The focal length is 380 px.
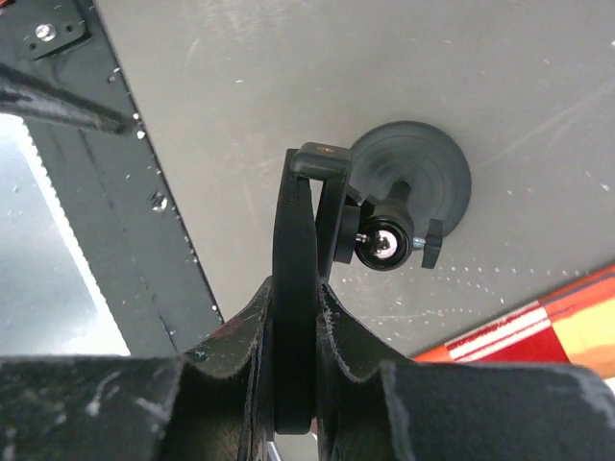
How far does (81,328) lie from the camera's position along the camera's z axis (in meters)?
0.413

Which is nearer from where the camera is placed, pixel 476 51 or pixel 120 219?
pixel 476 51

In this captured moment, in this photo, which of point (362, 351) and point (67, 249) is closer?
point (362, 351)

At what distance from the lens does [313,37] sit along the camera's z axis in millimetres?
321

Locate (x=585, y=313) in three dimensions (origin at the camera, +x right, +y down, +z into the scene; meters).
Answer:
(0.250, 0.072, 0.334)

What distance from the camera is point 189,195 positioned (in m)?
0.367

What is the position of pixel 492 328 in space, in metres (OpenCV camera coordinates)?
(0.171, 0.088, 0.346)

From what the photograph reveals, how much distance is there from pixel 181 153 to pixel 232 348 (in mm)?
314

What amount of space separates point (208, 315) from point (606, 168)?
0.392m

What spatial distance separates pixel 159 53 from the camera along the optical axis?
0.341 m

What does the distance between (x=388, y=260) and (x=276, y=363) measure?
8.9 centimetres

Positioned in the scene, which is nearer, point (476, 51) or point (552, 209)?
point (476, 51)

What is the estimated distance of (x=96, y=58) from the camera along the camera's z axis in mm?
347

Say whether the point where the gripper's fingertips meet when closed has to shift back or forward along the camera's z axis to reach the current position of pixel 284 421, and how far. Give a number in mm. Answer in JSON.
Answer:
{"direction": "back", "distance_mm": 44}

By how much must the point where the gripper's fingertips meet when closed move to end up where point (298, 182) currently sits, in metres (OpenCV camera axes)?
(0.000, -0.040, -0.004)

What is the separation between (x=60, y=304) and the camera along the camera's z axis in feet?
1.344

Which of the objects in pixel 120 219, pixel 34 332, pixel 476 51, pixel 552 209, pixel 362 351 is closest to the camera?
pixel 362 351

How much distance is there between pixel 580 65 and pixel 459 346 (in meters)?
0.259

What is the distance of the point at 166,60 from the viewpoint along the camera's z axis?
34.1cm

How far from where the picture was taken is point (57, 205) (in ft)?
1.250

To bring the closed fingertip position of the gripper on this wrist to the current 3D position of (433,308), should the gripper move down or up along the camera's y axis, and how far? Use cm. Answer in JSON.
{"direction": "down", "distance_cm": 5.2}

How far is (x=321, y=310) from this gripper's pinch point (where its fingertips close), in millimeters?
43

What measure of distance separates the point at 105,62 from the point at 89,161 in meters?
0.094

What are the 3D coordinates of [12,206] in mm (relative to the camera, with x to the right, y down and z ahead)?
(-308, -28, 389)

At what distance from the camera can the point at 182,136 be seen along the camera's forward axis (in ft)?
1.166

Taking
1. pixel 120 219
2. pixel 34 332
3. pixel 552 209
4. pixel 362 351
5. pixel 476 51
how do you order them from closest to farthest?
pixel 362 351, pixel 476 51, pixel 552 209, pixel 120 219, pixel 34 332

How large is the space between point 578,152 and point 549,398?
36.1 cm
